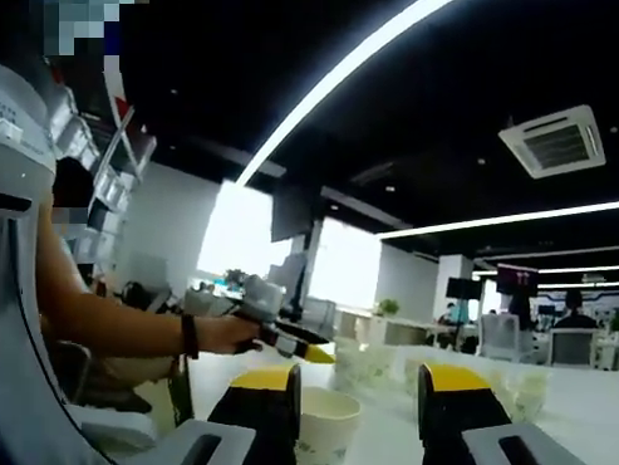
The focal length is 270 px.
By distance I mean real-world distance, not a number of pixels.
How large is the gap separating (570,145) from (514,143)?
0.59m

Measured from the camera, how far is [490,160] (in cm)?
262.7

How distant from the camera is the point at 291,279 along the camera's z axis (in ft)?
3.83

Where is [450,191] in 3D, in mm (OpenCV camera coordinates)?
(2165, -667, 3697)

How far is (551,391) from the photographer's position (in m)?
0.36

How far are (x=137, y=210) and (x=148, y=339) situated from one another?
4881mm

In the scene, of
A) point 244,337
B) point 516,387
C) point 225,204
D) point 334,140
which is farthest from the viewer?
point 225,204

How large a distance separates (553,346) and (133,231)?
5893 millimetres

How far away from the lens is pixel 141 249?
162.41 inches

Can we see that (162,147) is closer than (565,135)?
No

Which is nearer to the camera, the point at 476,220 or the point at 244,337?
the point at 244,337

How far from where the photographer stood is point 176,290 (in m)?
4.32

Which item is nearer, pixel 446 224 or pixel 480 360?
pixel 480 360

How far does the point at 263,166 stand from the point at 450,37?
12.172 feet

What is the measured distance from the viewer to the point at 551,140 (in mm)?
1479

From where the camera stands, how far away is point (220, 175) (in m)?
5.02

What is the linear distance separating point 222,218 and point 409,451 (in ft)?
16.65

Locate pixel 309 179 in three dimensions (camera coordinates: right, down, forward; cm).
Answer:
(-0.3, -21.2, 104.4)

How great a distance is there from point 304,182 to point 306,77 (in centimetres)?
189.3

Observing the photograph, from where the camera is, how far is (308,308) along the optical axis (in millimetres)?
3402

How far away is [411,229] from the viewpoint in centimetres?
520.8

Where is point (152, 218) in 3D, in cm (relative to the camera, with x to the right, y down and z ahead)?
(-294.3, -29.4, 431.8)

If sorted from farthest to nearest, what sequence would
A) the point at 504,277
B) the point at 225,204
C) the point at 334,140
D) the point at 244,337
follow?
1. the point at 225,204
2. the point at 334,140
3. the point at 504,277
4. the point at 244,337
